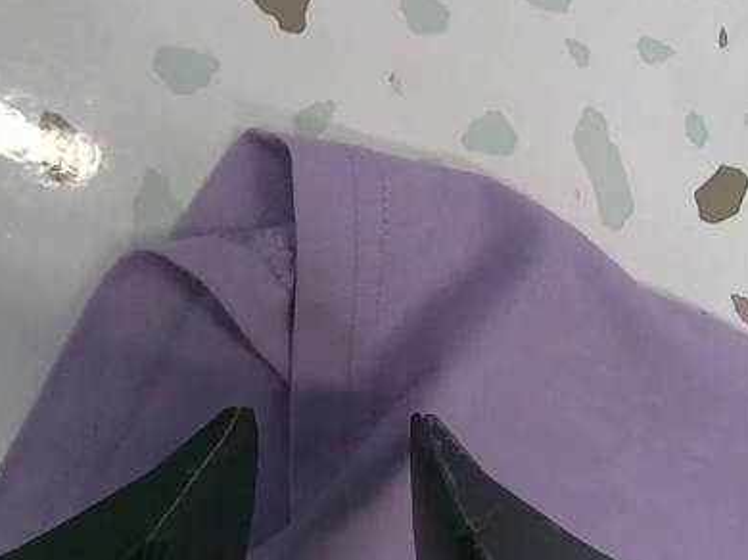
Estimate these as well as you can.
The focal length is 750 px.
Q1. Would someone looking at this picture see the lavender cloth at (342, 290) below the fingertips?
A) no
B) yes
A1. A)

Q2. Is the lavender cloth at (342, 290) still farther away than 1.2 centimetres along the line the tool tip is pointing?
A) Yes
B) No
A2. A)

